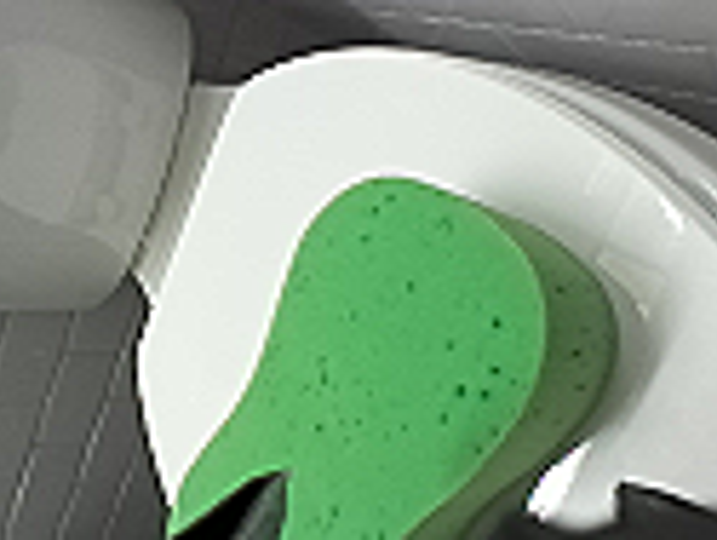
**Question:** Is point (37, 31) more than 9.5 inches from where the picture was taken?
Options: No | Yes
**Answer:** Yes

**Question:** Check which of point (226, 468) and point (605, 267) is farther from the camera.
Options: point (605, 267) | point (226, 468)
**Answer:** point (226, 468)

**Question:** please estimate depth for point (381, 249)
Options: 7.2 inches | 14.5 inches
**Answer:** 7.2 inches

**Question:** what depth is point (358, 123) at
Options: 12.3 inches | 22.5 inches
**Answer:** 12.3 inches

